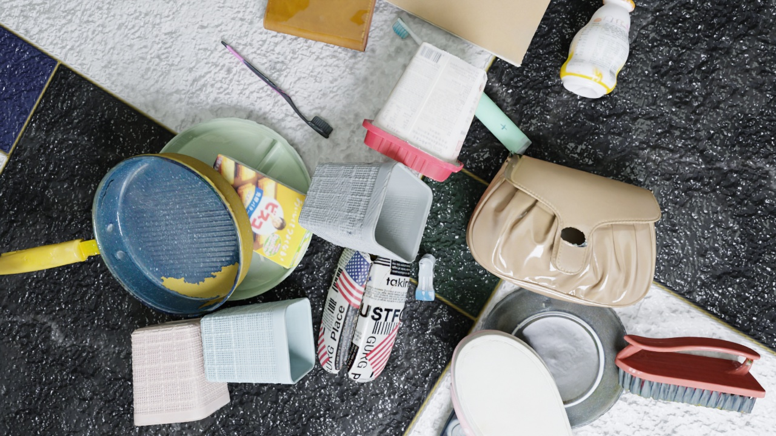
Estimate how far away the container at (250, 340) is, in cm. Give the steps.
Opposite edges: (202, 340), (314, 340)
Real span ≈ 13.5 cm
Apparent span = 314 - 202 = 112 px
Focal length ≈ 560 px
Distance = focal length × real span / apparent span = 560 × 13.5 / 112 = 67.5 cm
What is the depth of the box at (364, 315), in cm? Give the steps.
Opposite edges: (383, 258), (352, 380)
Real span ≈ 15.4 cm
Apparent span = √((383 - 352)² + (380 - 258)²) = 126 px
Distance = focal length × real span / apparent span = 560 × 15.4 / 126 = 68.4 cm
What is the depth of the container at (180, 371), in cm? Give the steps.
Opposite edges: (180, 320), (180, 422)
Real span ≈ 12.6 cm
Apparent span = 422 - 320 = 102 px
Distance = focal length × real span / apparent span = 560 × 12.6 / 102 = 69.2 cm
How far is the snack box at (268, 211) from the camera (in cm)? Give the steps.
Opposite edges: (218, 154), (295, 267)
Real span ≈ 16.4 cm
Apparent span = √((295 - 218)² + (267 - 154)²) = 137 px
Distance = focal length × real span / apparent span = 560 × 16.4 / 137 = 67.0 cm
